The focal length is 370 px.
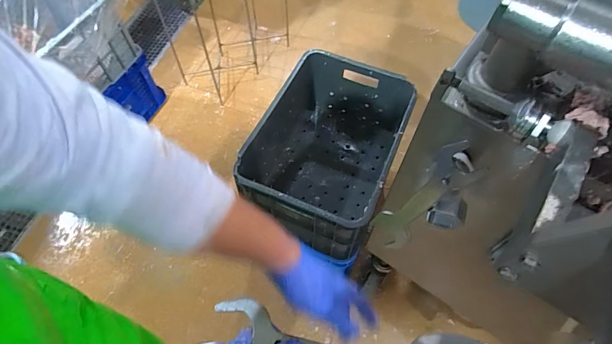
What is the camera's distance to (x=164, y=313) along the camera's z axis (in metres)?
1.19

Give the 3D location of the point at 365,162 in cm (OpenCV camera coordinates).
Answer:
(19.8, -3.0, 121.4)

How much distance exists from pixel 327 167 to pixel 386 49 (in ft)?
3.24

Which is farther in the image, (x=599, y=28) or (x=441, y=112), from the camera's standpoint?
(x=441, y=112)

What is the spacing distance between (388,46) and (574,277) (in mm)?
1799

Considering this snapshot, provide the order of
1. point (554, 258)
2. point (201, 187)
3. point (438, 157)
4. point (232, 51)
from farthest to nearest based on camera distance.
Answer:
1. point (232, 51)
2. point (438, 157)
3. point (201, 187)
4. point (554, 258)

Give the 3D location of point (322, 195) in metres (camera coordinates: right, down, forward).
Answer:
(0.049, 0.071, 1.124)

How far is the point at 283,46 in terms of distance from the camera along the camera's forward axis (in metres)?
1.83

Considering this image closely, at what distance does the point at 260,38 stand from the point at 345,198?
43.03 inches

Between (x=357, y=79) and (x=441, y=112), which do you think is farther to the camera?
(x=357, y=79)

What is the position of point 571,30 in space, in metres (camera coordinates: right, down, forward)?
(0.207, -0.110, 0.286)

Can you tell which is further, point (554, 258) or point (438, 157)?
point (438, 157)

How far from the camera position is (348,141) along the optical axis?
4.169 ft

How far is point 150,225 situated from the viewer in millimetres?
350

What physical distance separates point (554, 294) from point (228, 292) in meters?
1.06

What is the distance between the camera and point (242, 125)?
63.06 inches

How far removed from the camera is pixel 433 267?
86.0 cm

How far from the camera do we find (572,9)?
0.28 metres

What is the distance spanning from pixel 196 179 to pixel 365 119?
3.233 feet

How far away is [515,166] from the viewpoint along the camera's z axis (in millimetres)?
505

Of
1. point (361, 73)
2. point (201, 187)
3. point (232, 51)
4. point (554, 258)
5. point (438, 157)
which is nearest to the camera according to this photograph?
point (554, 258)

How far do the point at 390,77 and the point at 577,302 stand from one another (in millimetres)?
900

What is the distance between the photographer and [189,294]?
1216 mm
